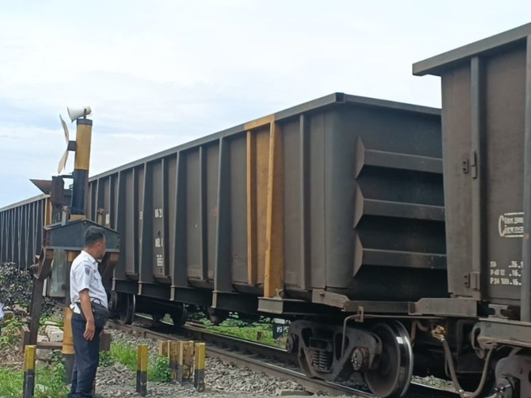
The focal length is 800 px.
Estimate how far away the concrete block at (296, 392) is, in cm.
845.3
